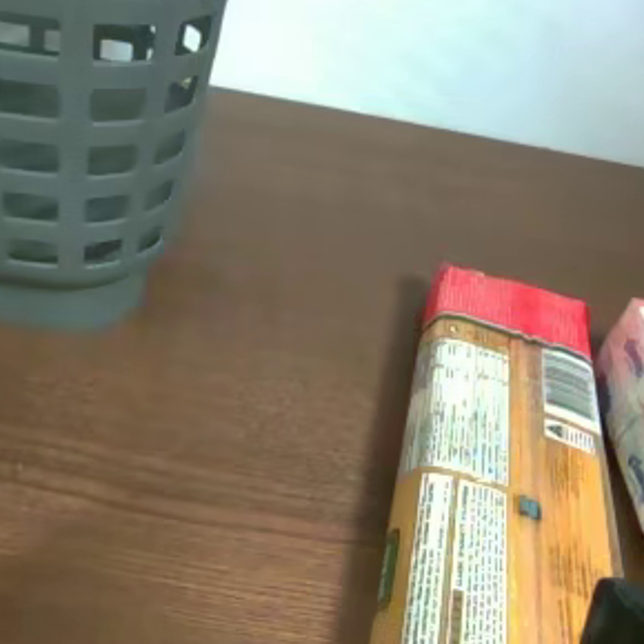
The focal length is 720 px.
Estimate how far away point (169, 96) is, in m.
0.28
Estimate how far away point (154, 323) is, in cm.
35.8
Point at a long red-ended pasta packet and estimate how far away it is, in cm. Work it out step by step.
Position in the image: (498, 551)
Endpoints: (393, 506), (615, 541)
Size in pixels = √((615 - 393)² + (541 - 506)²) = 225 px
Real size ≈ 8.5 cm
Depth = focal length × real size / size in pixels = 720 × 8.5 / 225 = 27.2 cm
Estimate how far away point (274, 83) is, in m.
0.58
